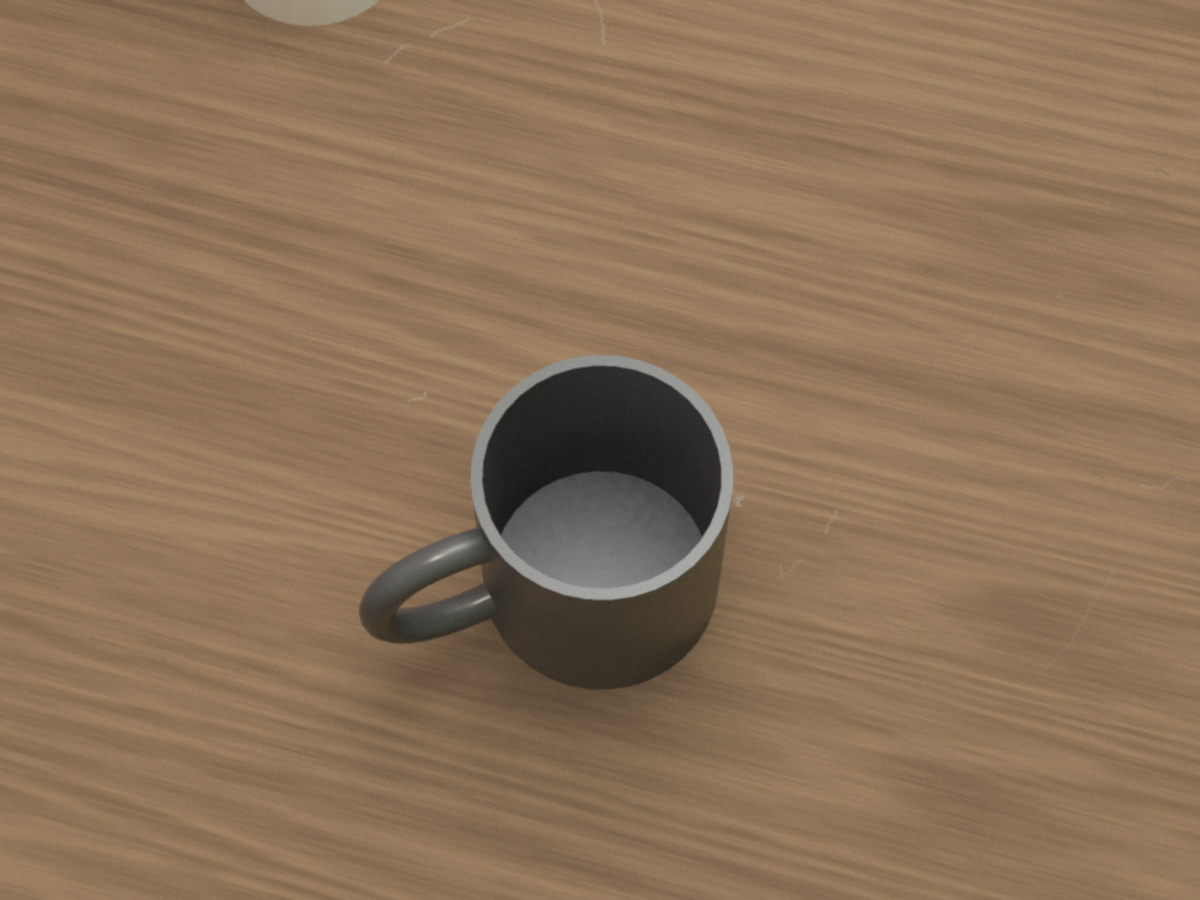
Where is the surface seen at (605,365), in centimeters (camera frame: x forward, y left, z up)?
(65.5, -0.1, 2.2)

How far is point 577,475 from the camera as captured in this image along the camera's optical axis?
0.725 metres

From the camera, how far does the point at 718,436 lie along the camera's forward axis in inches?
25.48

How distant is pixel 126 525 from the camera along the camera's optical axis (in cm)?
72.4

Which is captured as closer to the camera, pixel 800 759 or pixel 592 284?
pixel 800 759

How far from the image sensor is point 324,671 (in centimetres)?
70.7

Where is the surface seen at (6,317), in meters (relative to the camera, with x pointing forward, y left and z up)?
(0.749, 0.180, 0.040)

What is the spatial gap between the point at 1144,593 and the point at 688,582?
15.3cm

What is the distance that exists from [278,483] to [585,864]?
0.145 metres

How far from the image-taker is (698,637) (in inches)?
27.81

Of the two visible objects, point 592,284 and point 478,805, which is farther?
point 592,284

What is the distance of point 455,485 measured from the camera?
728 mm

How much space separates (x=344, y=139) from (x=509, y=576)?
191 millimetres

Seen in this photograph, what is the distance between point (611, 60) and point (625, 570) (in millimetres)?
173

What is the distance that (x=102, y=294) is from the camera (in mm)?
752

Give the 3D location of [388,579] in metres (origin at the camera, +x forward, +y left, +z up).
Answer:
(0.647, 0.055, -0.034)

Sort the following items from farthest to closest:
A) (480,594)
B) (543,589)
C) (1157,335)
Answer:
(1157,335) > (480,594) > (543,589)

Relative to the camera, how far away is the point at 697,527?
71.9 cm

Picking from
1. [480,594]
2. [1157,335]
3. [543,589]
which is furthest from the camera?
[1157,335]

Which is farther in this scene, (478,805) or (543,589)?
(478,805)

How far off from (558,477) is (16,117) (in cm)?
21.1

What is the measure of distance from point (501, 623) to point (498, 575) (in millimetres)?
44

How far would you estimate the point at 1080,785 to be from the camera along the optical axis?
69.5 cm
